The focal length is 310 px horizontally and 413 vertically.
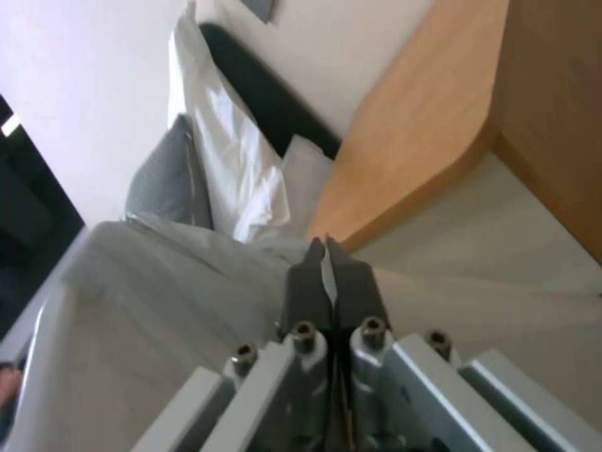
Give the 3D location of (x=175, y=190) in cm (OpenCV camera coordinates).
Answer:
(-28.4, -6.2, 68.2)

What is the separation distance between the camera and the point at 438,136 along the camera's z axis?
252mm

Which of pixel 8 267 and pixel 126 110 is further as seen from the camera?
pixel 8 267

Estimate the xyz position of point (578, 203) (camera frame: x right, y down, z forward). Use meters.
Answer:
(0.203, -0.013, 0.224)

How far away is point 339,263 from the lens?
0.124 metres

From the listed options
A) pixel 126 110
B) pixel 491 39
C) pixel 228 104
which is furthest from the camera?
pixel 126 110

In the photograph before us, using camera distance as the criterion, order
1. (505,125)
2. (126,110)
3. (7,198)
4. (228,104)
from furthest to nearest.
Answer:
(7,198)
(126,110)
(228,104)
(505,125)

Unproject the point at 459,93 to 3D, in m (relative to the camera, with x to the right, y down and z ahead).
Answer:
(0.130, -0.083, 0.252)

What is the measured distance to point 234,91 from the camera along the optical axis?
721 mm

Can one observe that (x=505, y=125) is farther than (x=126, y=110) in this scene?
No

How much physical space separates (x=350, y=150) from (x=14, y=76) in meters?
1.842

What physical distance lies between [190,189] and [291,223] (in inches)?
9.61

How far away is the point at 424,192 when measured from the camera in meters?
0.241

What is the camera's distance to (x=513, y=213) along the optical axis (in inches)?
9.54

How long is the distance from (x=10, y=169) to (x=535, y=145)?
5243mm

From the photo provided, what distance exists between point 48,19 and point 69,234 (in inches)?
179.28

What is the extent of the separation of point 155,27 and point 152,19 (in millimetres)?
16

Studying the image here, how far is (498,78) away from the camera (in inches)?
8.49

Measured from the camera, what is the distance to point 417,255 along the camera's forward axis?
13.09 inches

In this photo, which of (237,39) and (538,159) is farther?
(237,39)

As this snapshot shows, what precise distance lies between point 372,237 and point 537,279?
150 millimetres

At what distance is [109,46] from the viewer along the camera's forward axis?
0.967 m

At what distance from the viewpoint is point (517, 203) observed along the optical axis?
0.235 metres
